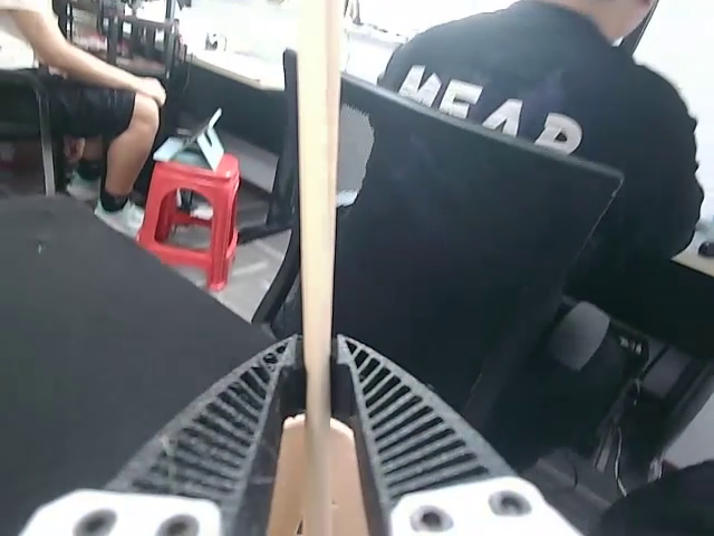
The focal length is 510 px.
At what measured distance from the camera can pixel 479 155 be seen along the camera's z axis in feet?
1.766

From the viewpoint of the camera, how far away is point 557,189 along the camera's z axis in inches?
20.12

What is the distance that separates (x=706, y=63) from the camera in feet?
3.699

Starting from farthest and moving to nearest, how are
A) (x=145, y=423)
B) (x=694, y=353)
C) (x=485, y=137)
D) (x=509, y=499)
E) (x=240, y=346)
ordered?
(x=694, y=353) > (x=485, y=137) > (x=240, y=346) > (x=145, y=423) > (x=509, y=499)

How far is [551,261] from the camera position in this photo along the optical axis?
54.9 cm

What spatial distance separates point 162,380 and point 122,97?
1139 millimetres

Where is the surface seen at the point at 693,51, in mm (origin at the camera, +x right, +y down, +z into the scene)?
(769, -468, 1132)

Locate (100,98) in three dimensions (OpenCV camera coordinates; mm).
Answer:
(-614, -398, 1253)

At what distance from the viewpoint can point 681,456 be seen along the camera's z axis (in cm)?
126.2

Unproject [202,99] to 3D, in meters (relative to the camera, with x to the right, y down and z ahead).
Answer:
(-0.495, -0.538, 1.700)

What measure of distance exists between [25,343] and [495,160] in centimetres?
44.8

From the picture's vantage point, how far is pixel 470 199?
0.565 meters

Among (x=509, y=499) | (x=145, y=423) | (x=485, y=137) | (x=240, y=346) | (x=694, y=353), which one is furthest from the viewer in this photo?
(x=694, y=353)

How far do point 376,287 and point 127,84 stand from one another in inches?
38.79

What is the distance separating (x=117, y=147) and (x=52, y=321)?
1.069 m

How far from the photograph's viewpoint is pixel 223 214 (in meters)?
1.212

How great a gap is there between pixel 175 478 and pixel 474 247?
536 mm

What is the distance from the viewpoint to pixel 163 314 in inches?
16.47

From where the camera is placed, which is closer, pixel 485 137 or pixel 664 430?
pixel 485 137

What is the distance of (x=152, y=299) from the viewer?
431mm

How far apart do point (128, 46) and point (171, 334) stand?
139.2 cm

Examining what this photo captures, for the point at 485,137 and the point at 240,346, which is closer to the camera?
the point at 240,346
